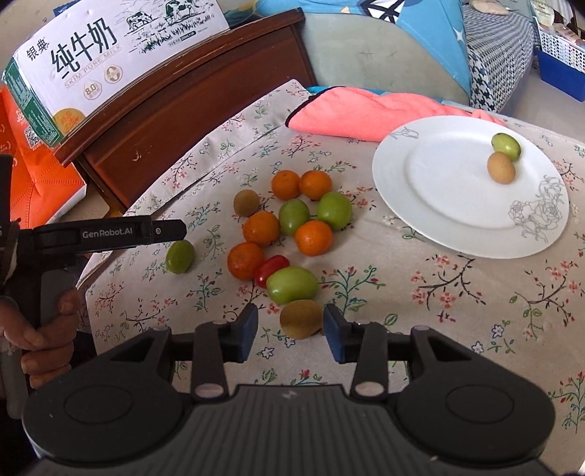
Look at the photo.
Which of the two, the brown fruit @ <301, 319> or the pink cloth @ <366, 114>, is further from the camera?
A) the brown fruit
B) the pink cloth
B
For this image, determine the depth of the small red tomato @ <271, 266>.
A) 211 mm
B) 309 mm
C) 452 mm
A
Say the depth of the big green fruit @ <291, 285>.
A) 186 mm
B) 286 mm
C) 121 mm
A
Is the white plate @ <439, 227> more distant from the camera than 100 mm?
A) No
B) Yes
B
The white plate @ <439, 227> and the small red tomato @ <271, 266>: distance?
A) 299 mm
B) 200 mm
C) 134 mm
C
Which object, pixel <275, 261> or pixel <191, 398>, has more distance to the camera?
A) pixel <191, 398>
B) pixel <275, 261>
B
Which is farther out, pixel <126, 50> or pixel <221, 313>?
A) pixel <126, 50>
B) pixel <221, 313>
A
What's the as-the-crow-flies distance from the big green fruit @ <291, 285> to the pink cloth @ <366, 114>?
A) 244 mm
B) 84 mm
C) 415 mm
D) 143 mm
A
